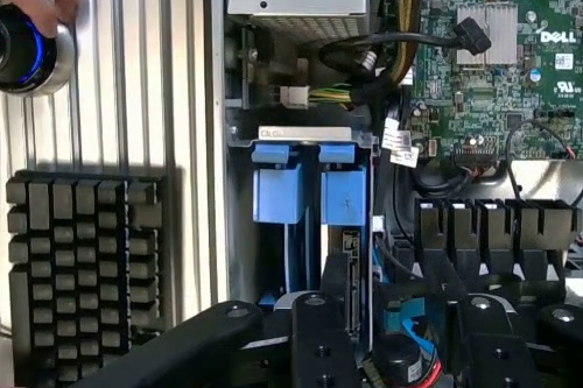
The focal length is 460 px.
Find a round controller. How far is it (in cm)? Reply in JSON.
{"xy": [15, 48], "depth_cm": 33.2}
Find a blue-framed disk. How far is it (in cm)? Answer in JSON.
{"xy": [280, 196], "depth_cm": 22.2}
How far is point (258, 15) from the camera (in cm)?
20.5
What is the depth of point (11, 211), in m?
0.359
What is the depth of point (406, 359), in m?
0.247
